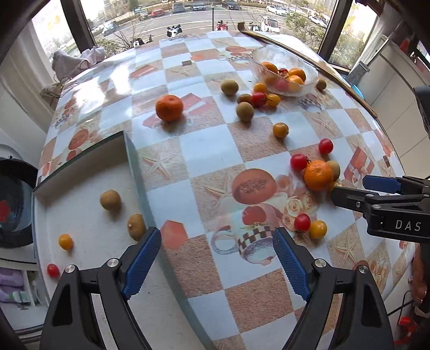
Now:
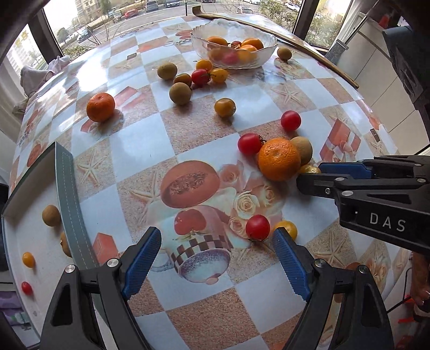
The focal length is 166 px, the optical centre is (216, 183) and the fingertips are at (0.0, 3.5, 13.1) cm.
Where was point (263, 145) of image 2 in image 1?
[308, 164]
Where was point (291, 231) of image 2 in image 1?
[323, 228]
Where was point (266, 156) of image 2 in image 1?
[311, 172]
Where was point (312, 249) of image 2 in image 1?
[334, 244]
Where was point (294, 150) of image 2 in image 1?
[330, 170]
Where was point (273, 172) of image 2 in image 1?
[314, 184]
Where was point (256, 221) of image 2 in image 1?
[301, 218]
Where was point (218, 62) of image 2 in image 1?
[271, 88]
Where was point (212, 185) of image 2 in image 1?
[271, 189]
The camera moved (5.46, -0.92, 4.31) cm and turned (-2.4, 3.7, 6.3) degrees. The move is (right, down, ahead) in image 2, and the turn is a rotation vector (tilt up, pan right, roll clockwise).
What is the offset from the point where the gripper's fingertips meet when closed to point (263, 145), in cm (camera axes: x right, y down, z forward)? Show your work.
Match in image 1: (308, 164)
Lens distortion: too large to triangulate
Estimated depth ≈ 13.6 cm
Right of the camera ≈ 4.0 cm
Down from the camera ≈ -3.3 cm
Offset = (right, down, depth) − fingertips = (4.0, -3.3, 13.6) − (0.0, 3.5, 13.1) = (4.0, -6.8, 0.5) cm
Between the fingers? no
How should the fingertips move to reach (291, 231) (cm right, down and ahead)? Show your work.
Match in image 1: (323, 228)
Lens distortion: too large to triangulate
Estimated depth ≈ 11.8 cm
Right of the camera ≈ 5.9 cm
Down from the camera ≈ 3.8 cm
Offset = (right, down, depth) − fingertips = (5.9, 3.8, 11.8) − (0.0, 3.5, 13.1) = (5.9, 0.3, -1.3) cm
Between the fingers? no
